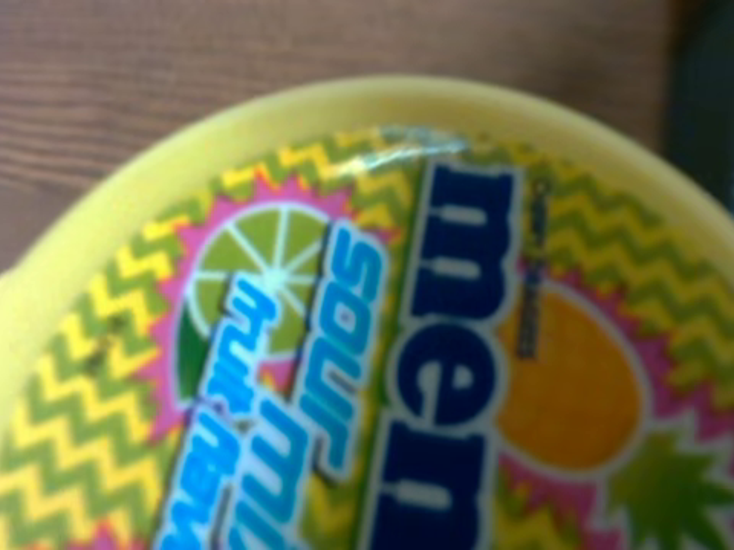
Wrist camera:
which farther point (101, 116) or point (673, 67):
Point (101, 116).
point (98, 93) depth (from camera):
308 millimeters.
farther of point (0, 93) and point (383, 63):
Point (0, 93).
